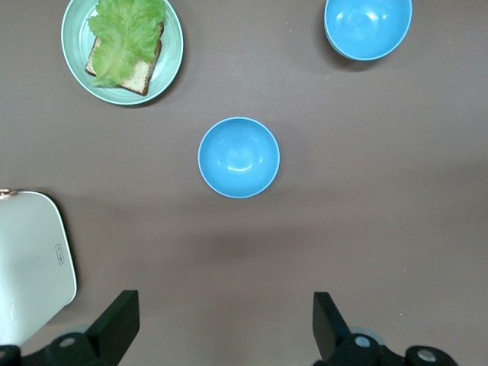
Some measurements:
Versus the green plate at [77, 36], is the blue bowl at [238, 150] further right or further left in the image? right
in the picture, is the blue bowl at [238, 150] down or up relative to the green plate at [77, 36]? down
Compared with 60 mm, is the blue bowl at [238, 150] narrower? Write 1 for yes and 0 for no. 0
